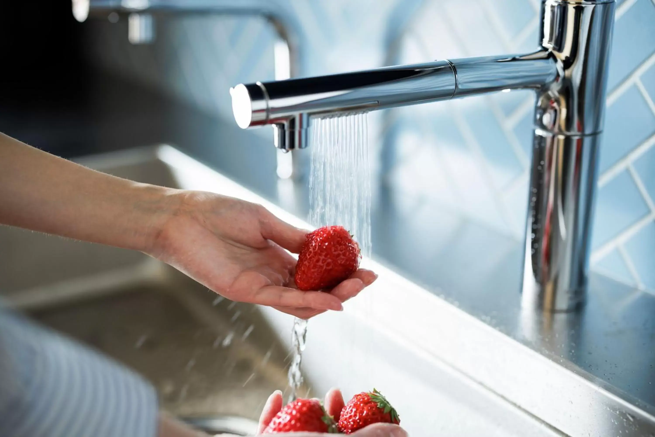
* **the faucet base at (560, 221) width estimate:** 0.04 m
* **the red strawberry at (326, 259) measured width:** 0.04 m
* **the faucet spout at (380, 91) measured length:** 0.19 m
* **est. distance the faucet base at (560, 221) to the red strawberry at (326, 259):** 0.16 m
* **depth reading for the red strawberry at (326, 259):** 0.72 m
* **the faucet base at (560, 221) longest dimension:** 0.12 m
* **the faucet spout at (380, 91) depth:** 0.66 m
